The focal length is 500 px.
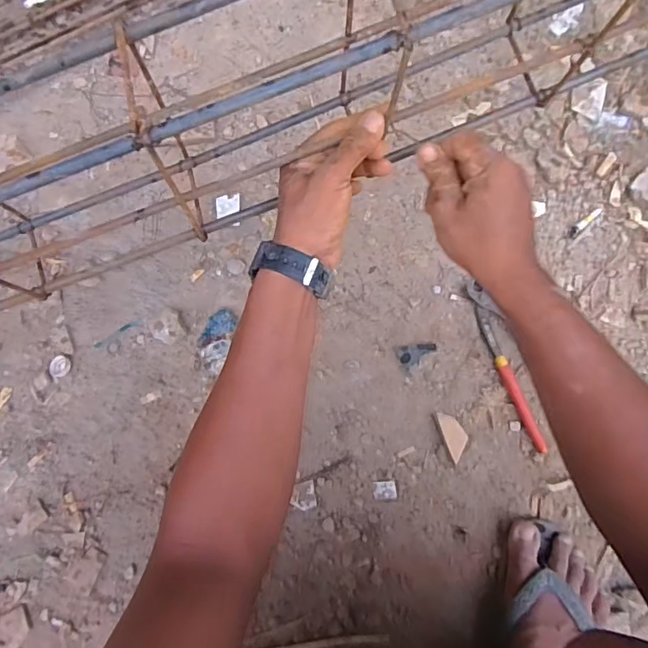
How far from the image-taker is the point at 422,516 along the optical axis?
0.64 m

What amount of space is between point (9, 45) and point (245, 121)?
1.321 ft

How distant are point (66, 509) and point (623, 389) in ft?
2.10

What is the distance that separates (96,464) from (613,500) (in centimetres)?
57.9

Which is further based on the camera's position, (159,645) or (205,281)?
(205,281)

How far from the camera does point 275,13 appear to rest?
0.74 meters

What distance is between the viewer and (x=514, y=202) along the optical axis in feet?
1.32

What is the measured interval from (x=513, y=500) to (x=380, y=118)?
0.48 meters

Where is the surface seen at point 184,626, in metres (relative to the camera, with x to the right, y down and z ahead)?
(-0.088, 0.189, 0.308)

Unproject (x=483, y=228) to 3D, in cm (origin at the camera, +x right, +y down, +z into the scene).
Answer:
(12.0, -7.4, 40.5)

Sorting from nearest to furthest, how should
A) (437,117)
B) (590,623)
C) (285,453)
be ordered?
(285,453)
(590,623)
(437,117)

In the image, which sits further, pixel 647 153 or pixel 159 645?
pixel 647 153

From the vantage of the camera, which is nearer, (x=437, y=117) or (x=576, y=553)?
(x=576, y=553)

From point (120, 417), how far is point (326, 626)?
36.8 cm

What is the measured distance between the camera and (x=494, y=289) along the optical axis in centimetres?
41.1

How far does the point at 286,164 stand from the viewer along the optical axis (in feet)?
1.36

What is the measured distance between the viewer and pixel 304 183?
1.284 feet

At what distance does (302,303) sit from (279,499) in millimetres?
153

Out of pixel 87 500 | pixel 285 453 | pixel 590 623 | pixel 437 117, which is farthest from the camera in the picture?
pixel 437 117

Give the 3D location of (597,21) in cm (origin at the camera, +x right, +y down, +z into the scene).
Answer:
(36.0, -40.4, 72.0)

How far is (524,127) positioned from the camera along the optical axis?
70.6 cm

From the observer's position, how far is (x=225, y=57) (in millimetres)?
735

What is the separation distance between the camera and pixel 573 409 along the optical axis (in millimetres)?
388
